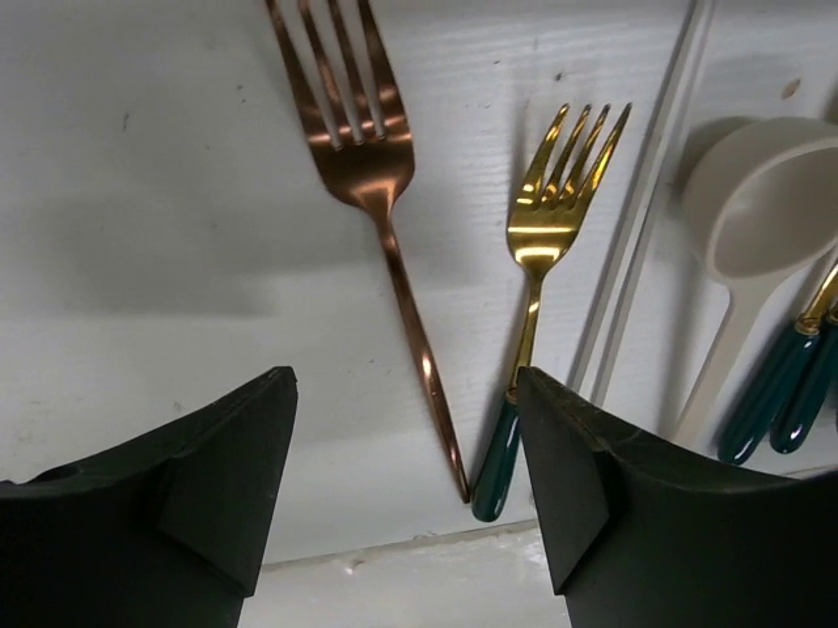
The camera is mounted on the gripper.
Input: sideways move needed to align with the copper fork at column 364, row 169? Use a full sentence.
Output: Measured sideways from the fingers, the position of the copper fork at column 364, row 169 is 1.0cm left.
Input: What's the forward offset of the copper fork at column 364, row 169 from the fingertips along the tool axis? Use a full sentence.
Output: Depth-wise, along the approach, the copper fork at column 364, row 169 lies in front of the fingers by 3.7cm.
